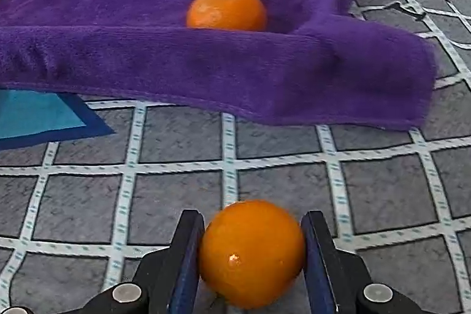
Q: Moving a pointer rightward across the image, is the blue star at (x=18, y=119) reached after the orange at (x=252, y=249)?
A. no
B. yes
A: A
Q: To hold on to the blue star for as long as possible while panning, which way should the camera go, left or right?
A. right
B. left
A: B
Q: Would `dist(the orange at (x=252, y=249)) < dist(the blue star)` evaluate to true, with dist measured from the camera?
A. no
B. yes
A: B
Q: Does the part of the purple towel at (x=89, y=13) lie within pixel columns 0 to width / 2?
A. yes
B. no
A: A
